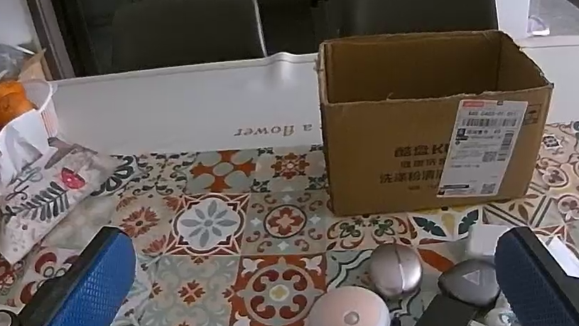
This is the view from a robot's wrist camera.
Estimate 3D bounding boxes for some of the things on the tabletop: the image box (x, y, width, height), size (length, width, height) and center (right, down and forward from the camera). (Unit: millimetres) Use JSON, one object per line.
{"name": "silver computer mouse", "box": [368, 243, 55, 55], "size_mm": [53, 48, 31], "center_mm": [102, 113, 415]}

